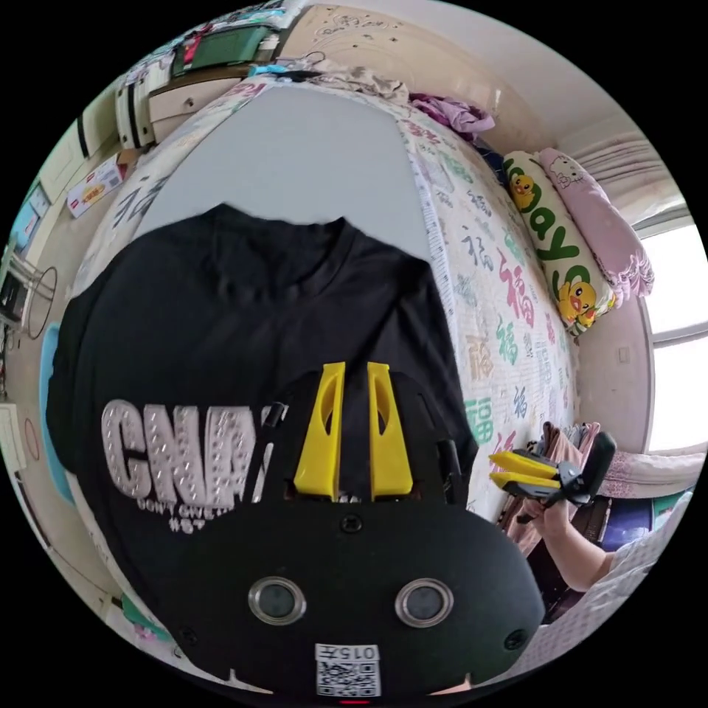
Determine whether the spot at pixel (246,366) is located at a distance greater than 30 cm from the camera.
No
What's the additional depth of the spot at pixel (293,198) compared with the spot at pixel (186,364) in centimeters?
Around 7.1 cm
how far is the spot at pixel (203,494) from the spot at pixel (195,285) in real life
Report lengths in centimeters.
Around 24.2 cm
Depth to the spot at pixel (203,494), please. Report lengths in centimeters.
Around 16.8 cm
